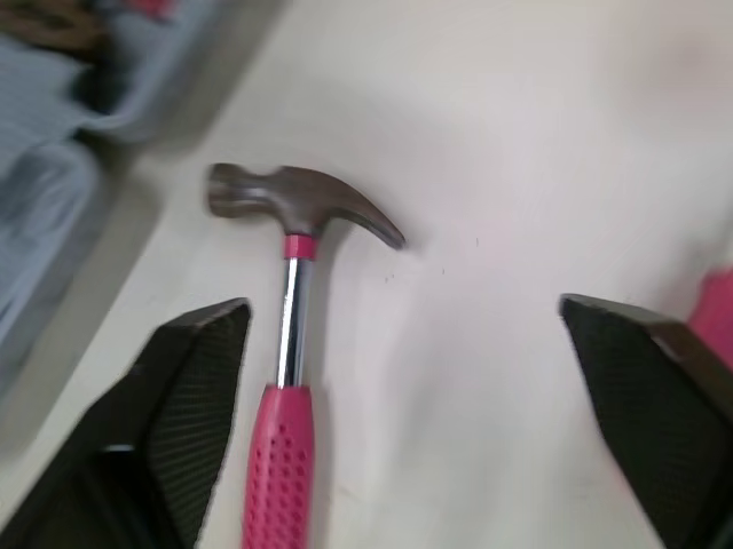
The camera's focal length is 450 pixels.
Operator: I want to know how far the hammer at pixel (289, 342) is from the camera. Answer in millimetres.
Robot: Maybe 155 millimeters.
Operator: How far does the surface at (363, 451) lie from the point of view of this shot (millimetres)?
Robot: The surface at (363, 451) sits about 158 millimeters away.
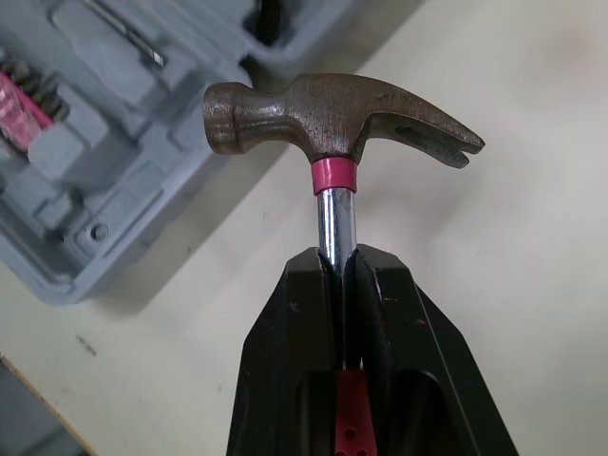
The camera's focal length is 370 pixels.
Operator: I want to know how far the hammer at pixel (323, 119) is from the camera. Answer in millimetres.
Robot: Maybe 97 millimeters.
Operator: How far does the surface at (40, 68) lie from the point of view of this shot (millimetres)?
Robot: The surface at (40, 68) sits about 162 millimeters away.
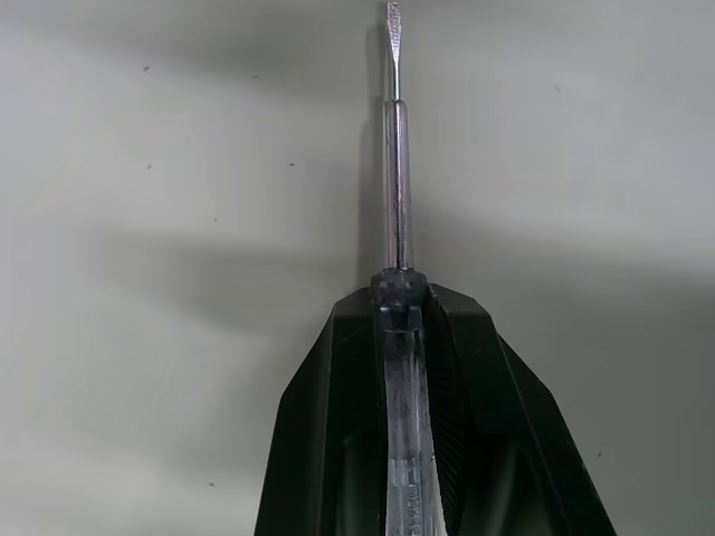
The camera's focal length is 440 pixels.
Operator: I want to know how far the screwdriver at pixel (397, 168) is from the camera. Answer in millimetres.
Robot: Maybe 102 millimeters.
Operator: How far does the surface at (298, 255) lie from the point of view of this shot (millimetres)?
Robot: The surface at (298, 255) sits about 104 millimeters away.
